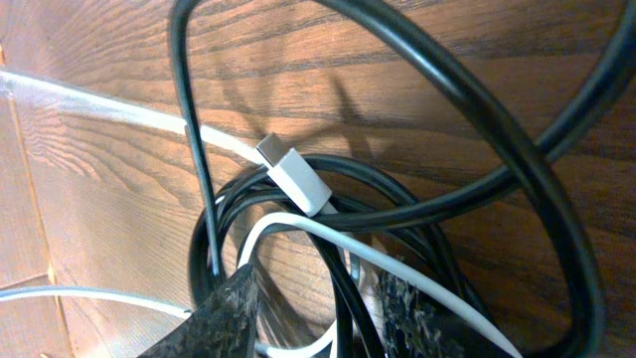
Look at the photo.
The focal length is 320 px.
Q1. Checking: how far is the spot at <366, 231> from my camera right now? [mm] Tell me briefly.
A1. It's about 89 mm away.

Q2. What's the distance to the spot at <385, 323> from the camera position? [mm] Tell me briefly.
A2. Depth: 83 mm.

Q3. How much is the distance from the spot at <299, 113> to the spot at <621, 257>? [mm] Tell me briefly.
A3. The distance is about 88 mm.

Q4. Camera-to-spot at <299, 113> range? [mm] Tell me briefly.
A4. Close to 110 mm.

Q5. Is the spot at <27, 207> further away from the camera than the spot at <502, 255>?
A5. yes

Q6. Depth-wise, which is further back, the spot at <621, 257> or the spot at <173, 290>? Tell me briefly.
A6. The spot at <173, 290> lies farther out.

